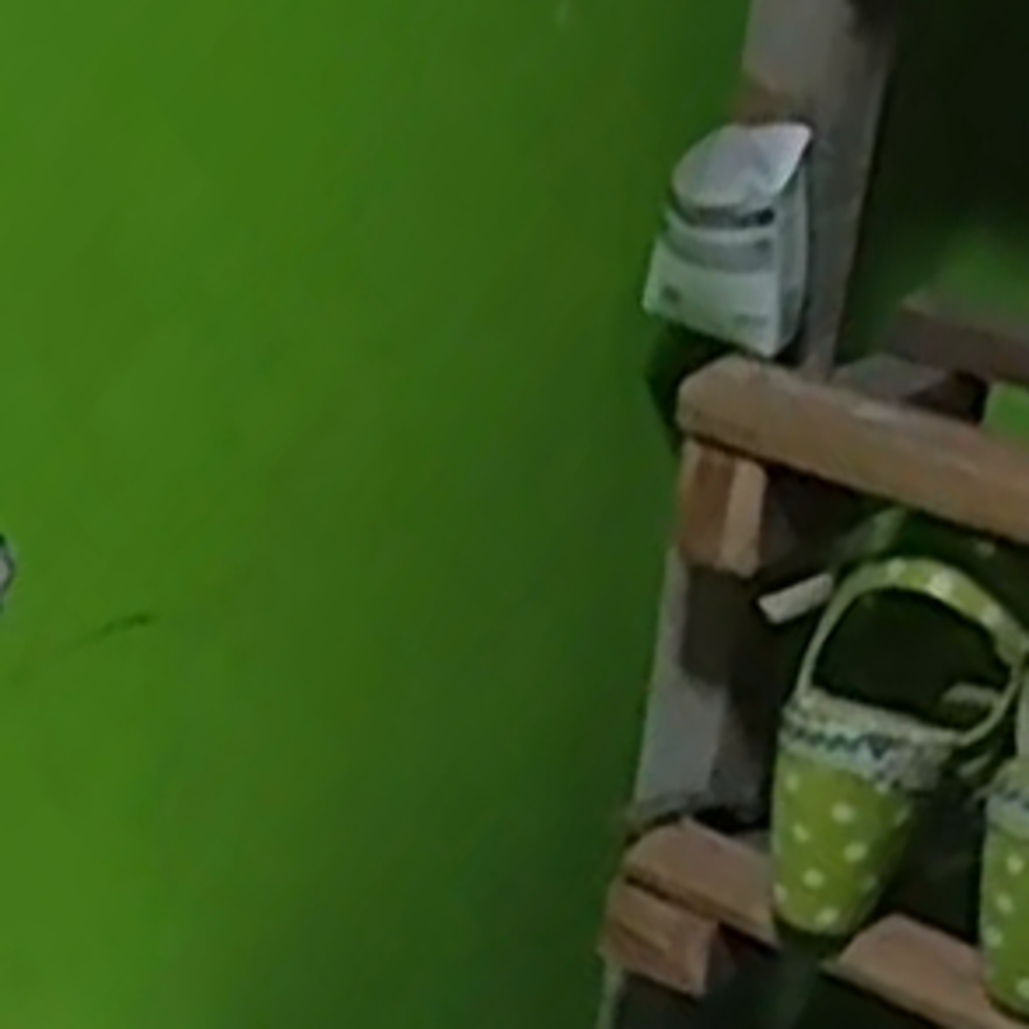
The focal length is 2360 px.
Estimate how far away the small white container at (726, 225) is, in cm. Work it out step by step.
Edges: (759, 123), (760, 358)
Physical span ≈ 8.9 cm
Span in pixels = √((760 - 759)² + (358 - 123)²) = 235 px
Depth = focal length × physical span / span in pixels = 2360 × 8.9 / 235 = 89.4 cm
